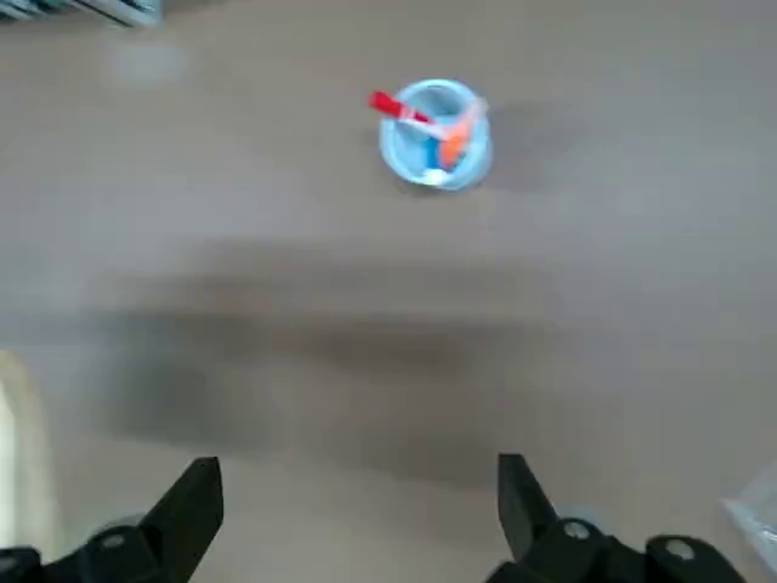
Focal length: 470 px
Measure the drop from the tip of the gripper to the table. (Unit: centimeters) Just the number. 37.3
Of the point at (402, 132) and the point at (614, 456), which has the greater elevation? point at (402, 132)
